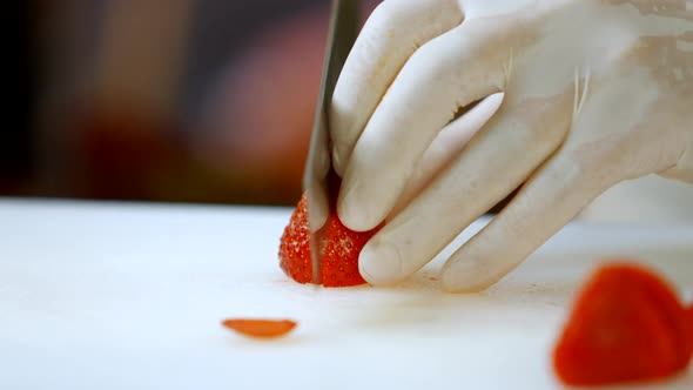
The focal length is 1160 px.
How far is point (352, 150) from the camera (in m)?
0.39
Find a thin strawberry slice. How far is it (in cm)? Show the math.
Position in the image: (260, 327)
Edge pixels: (222, 324), (295, 327)
Size in the image = √((295 − 222)² + (327 − 324)²) = 73 px
Physical size ≈ 2.1 cm
Depth = focal length × physical size / size in the image = 1160 × 2.1 / 73 = 33.4 cm
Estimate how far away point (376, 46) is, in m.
0.40
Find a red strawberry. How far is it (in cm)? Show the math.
Position in the image: (332, 255)
Edge pixels: (282, 237), (357, 262)
Size in the image = √((357 − 282)² + (262 − 237)²) = 79 px
Physical size ≈ 2.7 cm
Depth = focal length × physical size / size in the image = 1160 × 2.7 / 79 = 39.6 cm
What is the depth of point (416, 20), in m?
0.41
